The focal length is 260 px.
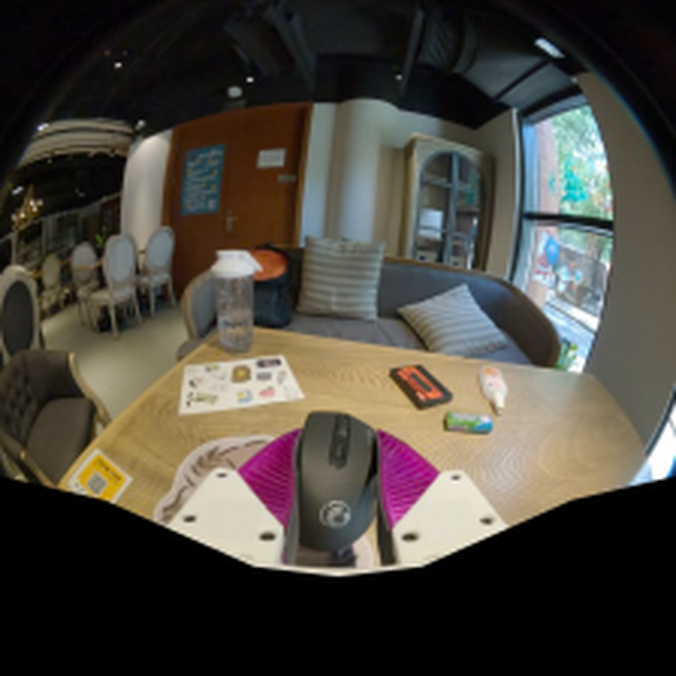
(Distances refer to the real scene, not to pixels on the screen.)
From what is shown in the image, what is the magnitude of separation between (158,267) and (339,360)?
9.818 feet

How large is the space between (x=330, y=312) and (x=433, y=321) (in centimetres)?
53.3

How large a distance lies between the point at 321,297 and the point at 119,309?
9.419 feet

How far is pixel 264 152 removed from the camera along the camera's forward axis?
2.350 m

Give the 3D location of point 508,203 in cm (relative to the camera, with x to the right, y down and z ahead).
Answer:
(150.3, -117.9, 174.0)

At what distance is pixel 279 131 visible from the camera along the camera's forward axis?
2228 mm

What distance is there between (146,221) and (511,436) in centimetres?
399.6

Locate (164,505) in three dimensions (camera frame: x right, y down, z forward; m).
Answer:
(-0.207, 0.200, 0.208)

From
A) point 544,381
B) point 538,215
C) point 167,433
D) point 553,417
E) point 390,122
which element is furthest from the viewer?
point 390,122

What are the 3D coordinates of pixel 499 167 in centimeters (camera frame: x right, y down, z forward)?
(152.0, -160.1, 173.0)

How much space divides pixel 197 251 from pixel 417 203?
2.637 m

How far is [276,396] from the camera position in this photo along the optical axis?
0.442 meters

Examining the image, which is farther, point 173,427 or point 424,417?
point 424,417

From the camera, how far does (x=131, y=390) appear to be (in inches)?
55.71

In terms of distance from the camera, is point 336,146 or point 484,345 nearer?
point 484,345

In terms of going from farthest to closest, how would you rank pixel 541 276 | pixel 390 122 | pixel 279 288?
pixel 390 122 > pixel 541 276 > pixel 279 288

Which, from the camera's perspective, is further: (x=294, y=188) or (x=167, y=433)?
(x=294, y=188)

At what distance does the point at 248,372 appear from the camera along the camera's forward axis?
0.498m

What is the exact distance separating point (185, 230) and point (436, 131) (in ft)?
10.577

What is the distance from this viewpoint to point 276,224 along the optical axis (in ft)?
9.049

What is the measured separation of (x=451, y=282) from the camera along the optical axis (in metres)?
1.427

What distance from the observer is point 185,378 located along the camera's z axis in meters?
0.452

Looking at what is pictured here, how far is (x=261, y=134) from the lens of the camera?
2233 mm
